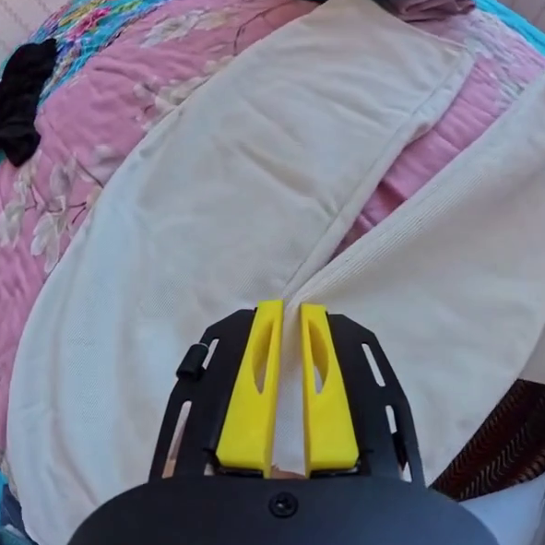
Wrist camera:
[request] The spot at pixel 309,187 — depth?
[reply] 214 millimetres.
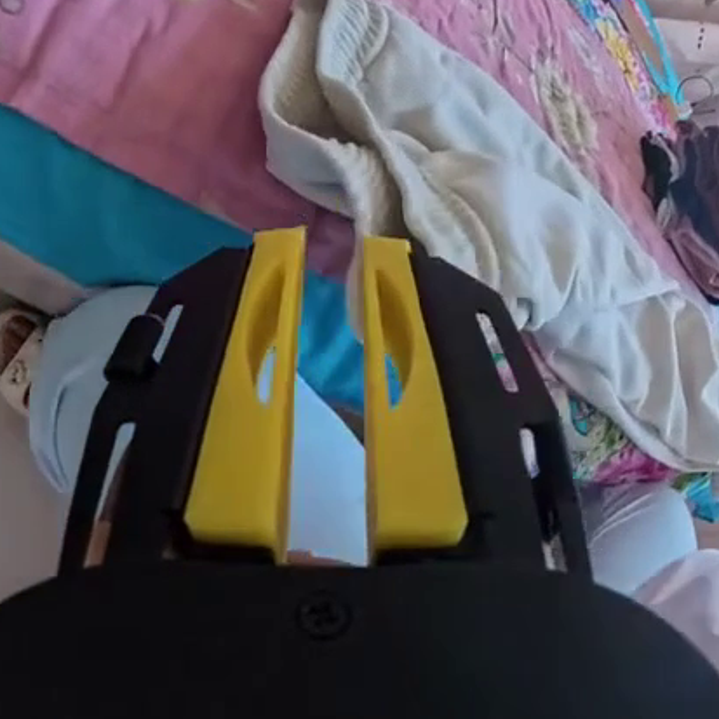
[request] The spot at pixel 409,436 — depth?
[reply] 78 millimetres.
